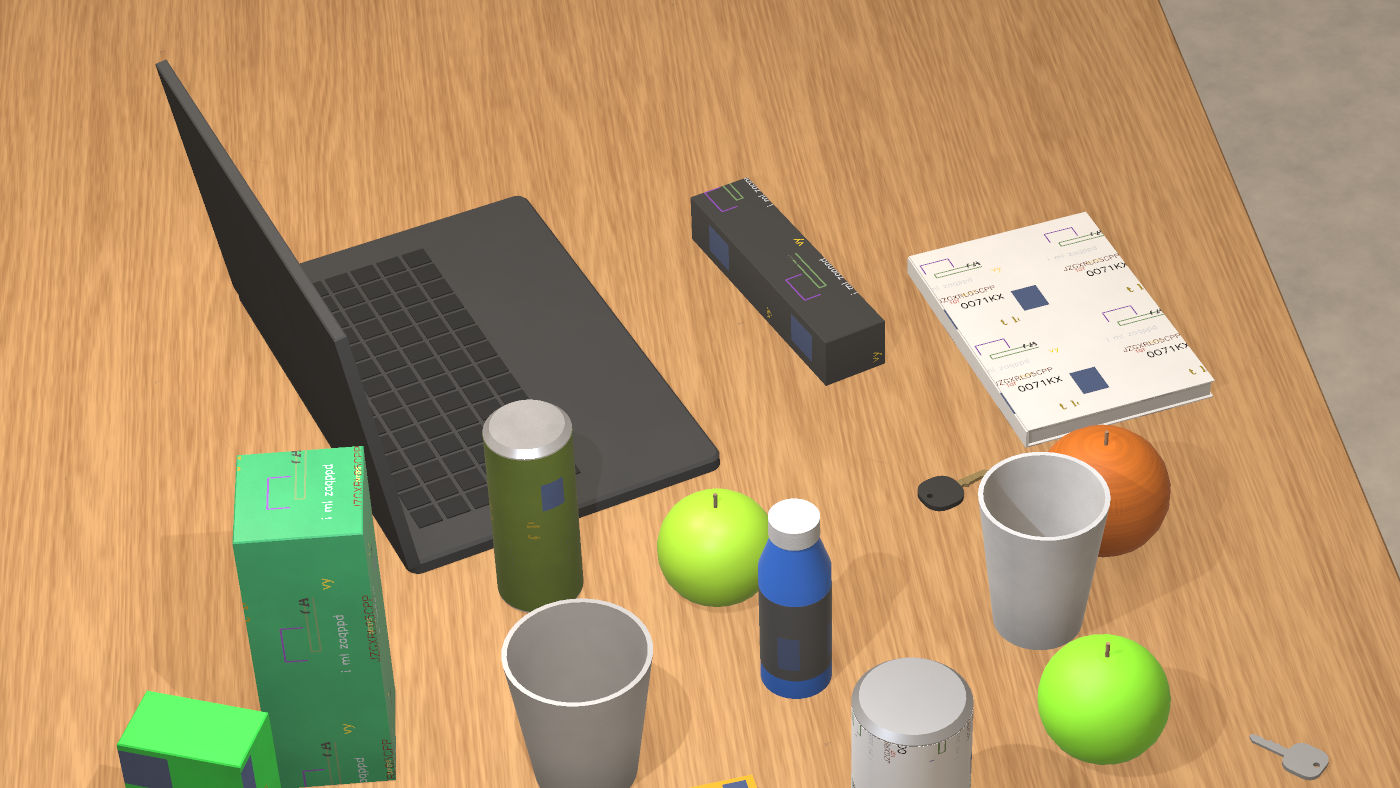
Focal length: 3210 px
Planning a pinch grasp on the box @ (788, 281): how wide is it?

0.2 ft

What distance separates the book @ (1058, 328) from the box @ (788, 281)?

0.6 ft

what depth is the laptop at

7.0 ft

What is the distance between the key @ (1297, 757) and the laptop @ (446, 354), measured point to point?

2.1 ft

